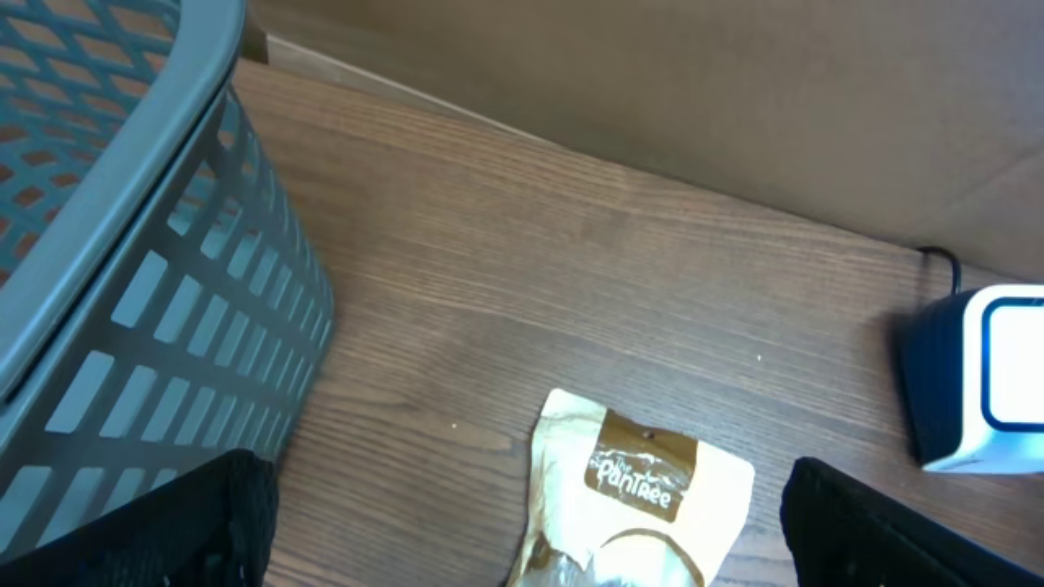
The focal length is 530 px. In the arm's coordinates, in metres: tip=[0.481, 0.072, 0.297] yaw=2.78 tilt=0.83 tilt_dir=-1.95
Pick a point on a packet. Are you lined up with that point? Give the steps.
Packet: at (640, 491)
Going straight down, the gripper lands at: (508, 499)
Error right in the image ≈ 0.090 m
Error up in the image ≈ 0.006 m
Image right, in the arm's axes = (cos(yaw), sin(yaw)) = (cos(2.78), sin(2.78)) = (-0.935, 0.354)
Image up, in the arm's axes = (-sin(yaw), cos(yaw)) = (-0.354, -0.935)
Move = error right × image right + error up × image up = 0.090 × (-0.935, 0.354) + 0.006 × (-0.354, -0.935) = (-0.086, 0.026) m
New position = tip + move = (0.481, 0.072) + (-0.086, 0.026) = (0.395, 0.098) m
Length of the move = √((-0.086)² + 0.026²) = 0.090 m
Lined up (within 0.02 m)? 0.090 ≥ 0.02, so no
